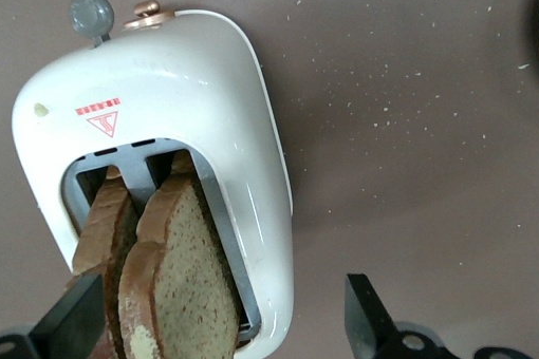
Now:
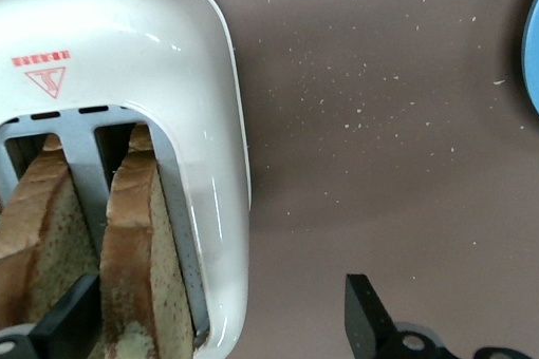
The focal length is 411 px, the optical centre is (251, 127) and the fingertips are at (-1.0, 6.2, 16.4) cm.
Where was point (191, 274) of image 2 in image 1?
[240, 274]
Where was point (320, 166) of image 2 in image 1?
[355, 164]
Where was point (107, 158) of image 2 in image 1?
[157, 181]
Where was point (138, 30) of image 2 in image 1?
[172, 74]
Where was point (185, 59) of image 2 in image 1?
[213, 92]
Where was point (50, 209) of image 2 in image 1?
[117, 229]
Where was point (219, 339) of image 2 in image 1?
[271, 330]
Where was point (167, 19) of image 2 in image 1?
[194, 61]
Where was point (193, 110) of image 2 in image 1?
[225, 135]
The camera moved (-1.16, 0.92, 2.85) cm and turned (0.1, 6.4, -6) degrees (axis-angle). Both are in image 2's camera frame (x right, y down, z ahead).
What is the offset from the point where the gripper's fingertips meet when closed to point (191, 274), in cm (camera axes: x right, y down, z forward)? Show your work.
Match in image 1: (240, 274)
Lens distortion: small
Corrected for the turn = (240, 274) rotated by (-0.1, -6.4, 6) degrees = (178, 272)
Disparity in x = 178 - 191 = -13 px
Pixels from centre = 178 - 251 = -73 px
Depth = (focal length * move right - pixels from centre * move ahead) / disparity = (411 * (-1.16) - (-73) * 2.85) / (-13) = (-476.76 - (-208.05)) / (-13) = -268.71 / (-13) = 20.7 cm
Right of the camera = (x - centre x) * depth / focal length = (191 - 251) * 20.7 / 411 = -3.0 cm
Down from the camera = (y - centre y) * depth / focal length = (274 - 127) * 20.7 / 411 = 7.4 cm
From the fingertips = (right, down, depth) - fingertips = (-3.0, 7.4, 20.7) - (-1.0, 6.2, 16.4) = (-2.0, 1.2, 4.3) cm
Between the fingers? no
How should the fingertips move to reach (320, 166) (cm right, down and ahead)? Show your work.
Match in image 1: (355, 164)
Lens distortion: small
Corrected for the turn = (355, 164) rotated by (-0.1, -6.4, 6) degrees = (303, 172)
Disparity in x = 303 - 320 = -17 px
Pixels from centre = 303 - 251 = 52 px
Depth = (focal length * move right - pixels from centre * move ahead) / disparity = (411 * (-1.16) - 52 * 2.85) / (-17) = (-476.76 - 148.2) / (-17) = -624.96 / (-17) = 36.8 cm
Right of the camera = (x - centre x) * depth / focal length = (320 - 251) * 36.8 / 411 = 6.2 cm
Down from the camera = (y - centre y) * depth / focal length = (166 - 127) * 36.8 / 411 = 3.5 cm
From the fingertips = (right, down, depth) - fingertips = (6.2, 3.5, 36.8) - (-1.0, 6.2, 16.4) = (7.2, -2.7, 20.4) cm
Between the fingers? no
